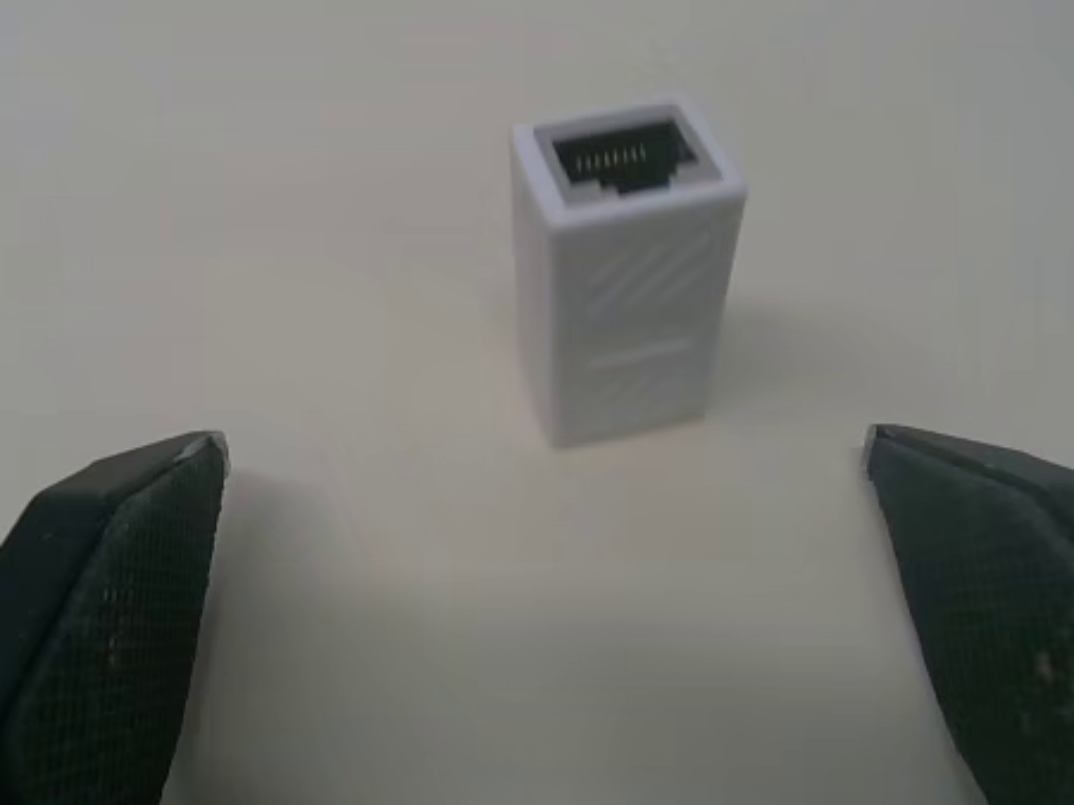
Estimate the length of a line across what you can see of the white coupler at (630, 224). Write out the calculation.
Actual size ≈ 4.1 cm
Endpoints: (624, 108), (642, 431)
Size in pixels = √((642 − 624)² + (431 − 108)²) = 324 px
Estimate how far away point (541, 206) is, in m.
0.096
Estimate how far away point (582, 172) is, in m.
0.103
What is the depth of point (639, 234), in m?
0.097
